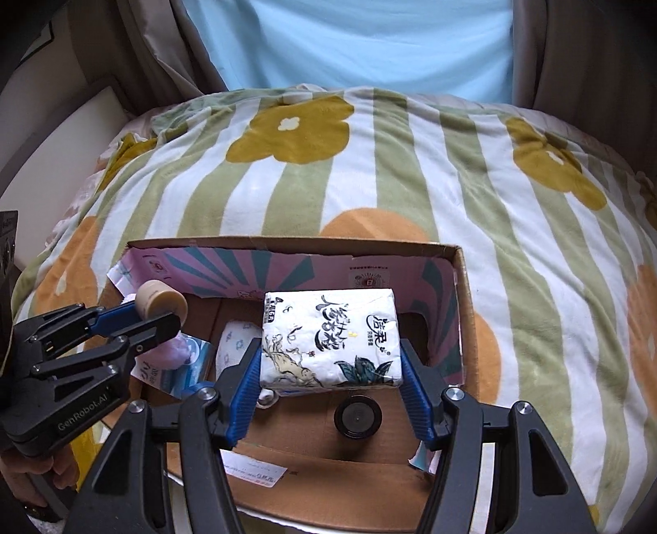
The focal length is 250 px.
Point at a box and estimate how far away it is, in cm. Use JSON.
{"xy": [341, 482], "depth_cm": 12.2}
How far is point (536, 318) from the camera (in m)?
0.19
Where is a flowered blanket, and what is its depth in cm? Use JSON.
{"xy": [528, 225], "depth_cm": 26.8}
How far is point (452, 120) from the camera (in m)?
0.40
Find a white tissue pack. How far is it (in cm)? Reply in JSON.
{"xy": [336, 338], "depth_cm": 10.5}
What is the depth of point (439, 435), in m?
0.06
